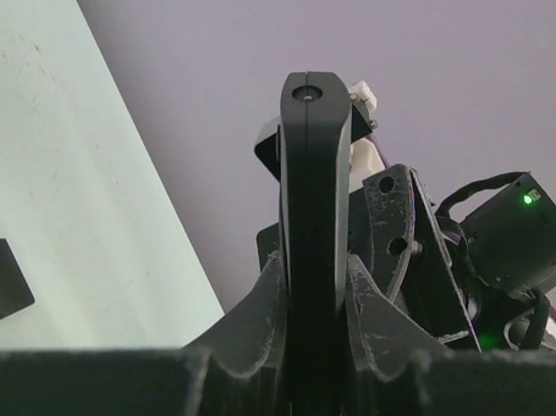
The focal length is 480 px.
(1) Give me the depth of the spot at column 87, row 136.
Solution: 58.6 cm.
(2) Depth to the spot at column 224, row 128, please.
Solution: 78.1 cm.
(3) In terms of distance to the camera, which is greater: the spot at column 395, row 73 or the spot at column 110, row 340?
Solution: The spot at column 395, row 73.
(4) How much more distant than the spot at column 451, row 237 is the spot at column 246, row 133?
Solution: 49.8 cm.
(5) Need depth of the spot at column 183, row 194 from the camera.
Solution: 80.3 cm.
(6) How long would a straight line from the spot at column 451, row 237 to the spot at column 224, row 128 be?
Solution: 55.7 cm.
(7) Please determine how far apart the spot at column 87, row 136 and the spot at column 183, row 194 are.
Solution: 23.7 cm.
